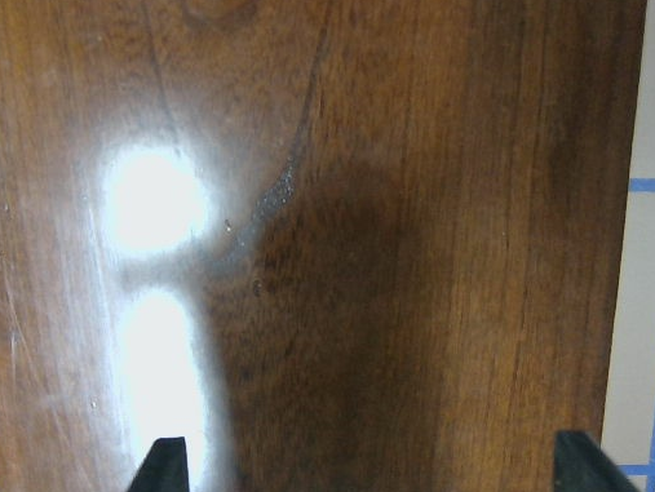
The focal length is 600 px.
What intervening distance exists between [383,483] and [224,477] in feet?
0.222

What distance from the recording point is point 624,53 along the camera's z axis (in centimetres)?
21.8

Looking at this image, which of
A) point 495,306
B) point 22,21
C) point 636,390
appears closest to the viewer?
point 22,21

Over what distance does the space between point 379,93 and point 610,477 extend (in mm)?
146

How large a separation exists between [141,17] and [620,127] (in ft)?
0.590

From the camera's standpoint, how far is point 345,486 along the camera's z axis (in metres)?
0.259

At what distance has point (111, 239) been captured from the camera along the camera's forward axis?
0.229 meters

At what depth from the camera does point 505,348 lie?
0.244 metres

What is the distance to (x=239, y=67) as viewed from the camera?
215 millimetres

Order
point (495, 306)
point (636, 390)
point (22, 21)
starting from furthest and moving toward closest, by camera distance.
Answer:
point (636, 390), point (495, 306), point (22, 21)

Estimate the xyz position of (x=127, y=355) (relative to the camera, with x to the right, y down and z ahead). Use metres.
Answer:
(-0.081, 0.044, 0.241)

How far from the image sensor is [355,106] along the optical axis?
22.0cm

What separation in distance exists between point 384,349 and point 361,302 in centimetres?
2.2

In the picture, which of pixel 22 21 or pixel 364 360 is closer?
pixel 22 21

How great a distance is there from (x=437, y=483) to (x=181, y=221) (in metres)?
0.154

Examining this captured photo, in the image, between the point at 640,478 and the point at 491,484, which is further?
the point at 640,478

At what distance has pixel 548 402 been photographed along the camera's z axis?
25.1 centimetres

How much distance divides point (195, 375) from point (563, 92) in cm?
18.0

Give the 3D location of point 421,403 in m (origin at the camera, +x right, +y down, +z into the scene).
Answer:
(0.039, 0.065, 0.250)

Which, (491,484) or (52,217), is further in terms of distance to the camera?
(491,484)

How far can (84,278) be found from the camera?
23.2 centimetres

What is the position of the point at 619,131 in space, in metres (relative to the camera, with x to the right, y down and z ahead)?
(0.109, -0.043, 0.224)

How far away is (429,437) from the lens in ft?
0.833
